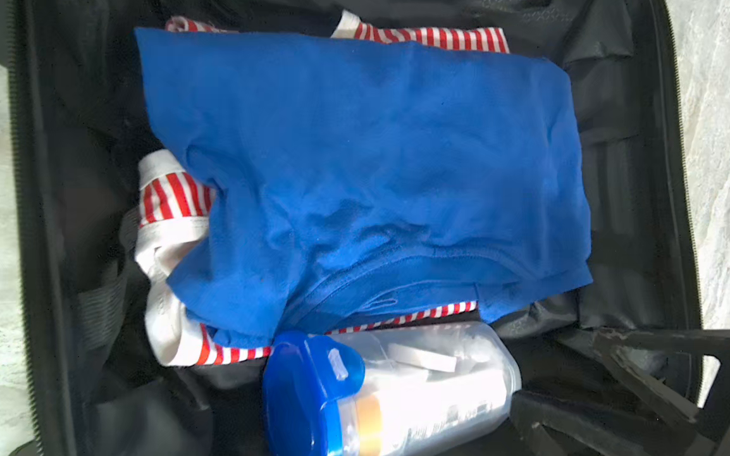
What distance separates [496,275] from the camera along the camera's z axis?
0.938 feet

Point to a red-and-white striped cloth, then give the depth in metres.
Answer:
(174,200), 0.225 metres

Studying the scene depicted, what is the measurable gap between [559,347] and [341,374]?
22.0 cm

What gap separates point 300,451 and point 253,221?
4.45 inches

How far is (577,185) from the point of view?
0.291 meters

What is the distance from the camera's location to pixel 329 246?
244 mm

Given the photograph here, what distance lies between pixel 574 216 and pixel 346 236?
0.161 metres

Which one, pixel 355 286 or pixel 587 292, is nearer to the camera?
pixel 355 286

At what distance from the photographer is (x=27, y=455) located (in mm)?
238

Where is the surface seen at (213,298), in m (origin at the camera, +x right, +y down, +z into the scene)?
(-0.076, 0.034, 0.214)

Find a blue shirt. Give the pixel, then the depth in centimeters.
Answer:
(358, 166), 25.8 centimeters

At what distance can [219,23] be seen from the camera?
0.282m

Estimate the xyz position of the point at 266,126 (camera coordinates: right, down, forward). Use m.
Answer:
(-0.052, -0.048, 0.230)

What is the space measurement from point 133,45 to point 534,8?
0.283m

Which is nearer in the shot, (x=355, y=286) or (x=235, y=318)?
(x=235, y=318)

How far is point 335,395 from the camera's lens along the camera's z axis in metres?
0.204

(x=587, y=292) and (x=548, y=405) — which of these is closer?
(x=548, y=405)

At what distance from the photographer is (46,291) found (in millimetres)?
154

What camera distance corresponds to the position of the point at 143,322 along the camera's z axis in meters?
0.224

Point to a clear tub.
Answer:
(385, 410)
